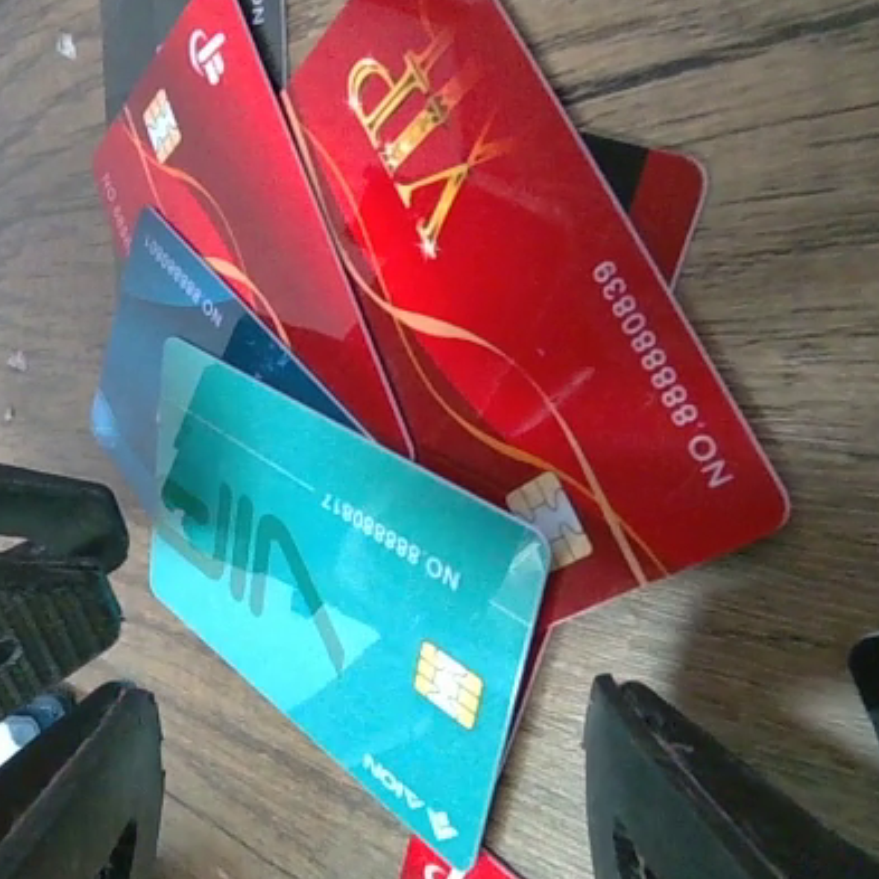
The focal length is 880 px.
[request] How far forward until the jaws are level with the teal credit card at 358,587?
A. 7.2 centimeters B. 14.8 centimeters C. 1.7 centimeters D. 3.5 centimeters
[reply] D
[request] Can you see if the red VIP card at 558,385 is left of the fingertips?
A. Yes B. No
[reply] B
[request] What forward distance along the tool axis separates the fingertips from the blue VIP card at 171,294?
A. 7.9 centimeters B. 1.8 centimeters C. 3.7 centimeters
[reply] A
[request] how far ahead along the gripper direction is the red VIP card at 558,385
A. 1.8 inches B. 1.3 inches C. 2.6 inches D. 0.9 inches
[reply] D
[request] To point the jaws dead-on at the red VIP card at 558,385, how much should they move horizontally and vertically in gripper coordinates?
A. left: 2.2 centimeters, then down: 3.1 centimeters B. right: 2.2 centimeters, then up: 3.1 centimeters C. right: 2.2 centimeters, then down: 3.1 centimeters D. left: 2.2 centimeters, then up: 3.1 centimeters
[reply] B
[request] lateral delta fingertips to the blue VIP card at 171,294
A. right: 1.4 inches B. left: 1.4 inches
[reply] B
